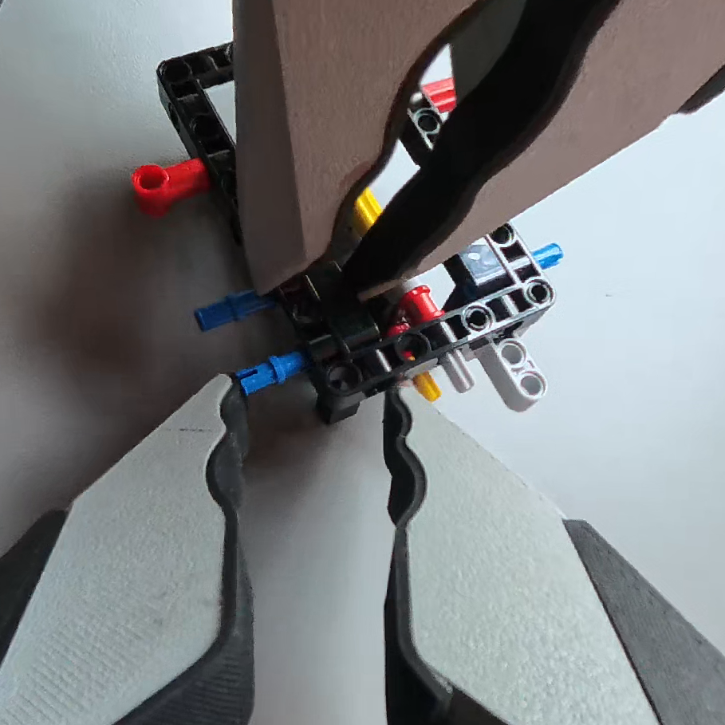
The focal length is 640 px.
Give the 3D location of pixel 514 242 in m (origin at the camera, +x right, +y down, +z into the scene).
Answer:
(0.033, -0.024, 0.151)

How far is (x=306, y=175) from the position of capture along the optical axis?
0.312 feet

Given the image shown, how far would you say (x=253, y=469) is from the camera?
154 mm

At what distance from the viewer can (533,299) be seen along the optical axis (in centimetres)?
14.8

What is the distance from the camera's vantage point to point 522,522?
93 mm

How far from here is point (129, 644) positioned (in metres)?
0.068

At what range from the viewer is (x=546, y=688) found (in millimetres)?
67

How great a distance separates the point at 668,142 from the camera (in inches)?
9.38

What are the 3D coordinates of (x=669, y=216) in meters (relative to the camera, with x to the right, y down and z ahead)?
(0.101, -0.045, 0.230)

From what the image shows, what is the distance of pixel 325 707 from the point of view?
14.5 centimetres

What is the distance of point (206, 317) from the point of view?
0.134m

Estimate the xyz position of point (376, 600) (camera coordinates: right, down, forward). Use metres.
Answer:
(0.003, 0.062, 0.157)
